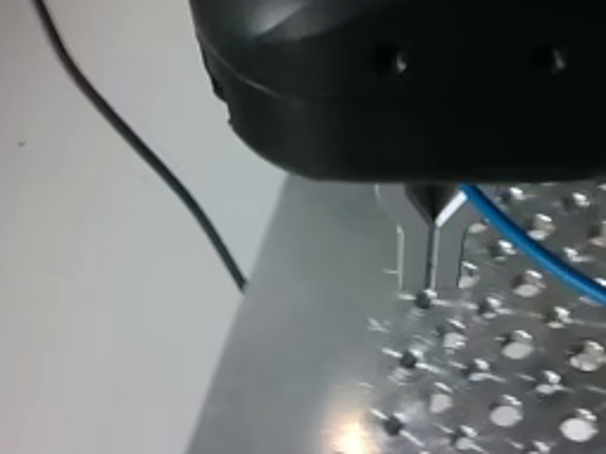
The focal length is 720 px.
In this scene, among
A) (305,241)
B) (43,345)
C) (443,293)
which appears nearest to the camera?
(443,293)

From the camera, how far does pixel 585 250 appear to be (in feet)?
0.705

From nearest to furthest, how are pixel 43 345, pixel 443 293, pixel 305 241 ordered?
pixel 443 293 < pixel 305 241 < pixel 43 345

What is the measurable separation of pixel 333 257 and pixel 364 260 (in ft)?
0.036

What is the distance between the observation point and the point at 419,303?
225 mm

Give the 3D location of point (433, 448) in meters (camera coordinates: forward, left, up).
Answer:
(0.202, -0.037, -0.063)

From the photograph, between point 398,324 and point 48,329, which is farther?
point 48,329

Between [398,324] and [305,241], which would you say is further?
[305,241]

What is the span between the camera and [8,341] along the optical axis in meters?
0.873

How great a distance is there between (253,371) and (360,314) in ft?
0.126

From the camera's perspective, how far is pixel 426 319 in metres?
0.221

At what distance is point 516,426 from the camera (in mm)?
198

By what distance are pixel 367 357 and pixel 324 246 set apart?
0.043 meters

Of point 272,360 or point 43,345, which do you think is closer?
point 272,360

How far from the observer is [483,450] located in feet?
0.648

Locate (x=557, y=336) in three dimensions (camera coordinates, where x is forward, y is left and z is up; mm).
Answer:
(206, -75, -32)

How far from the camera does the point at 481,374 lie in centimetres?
20.8

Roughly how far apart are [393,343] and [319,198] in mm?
62

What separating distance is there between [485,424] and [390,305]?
0.156 feet

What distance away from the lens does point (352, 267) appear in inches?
9.37

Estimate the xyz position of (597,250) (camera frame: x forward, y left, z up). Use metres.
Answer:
(0.214, -0.090, -0.007)

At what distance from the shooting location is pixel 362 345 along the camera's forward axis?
0.733ft

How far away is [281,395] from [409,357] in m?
0.041
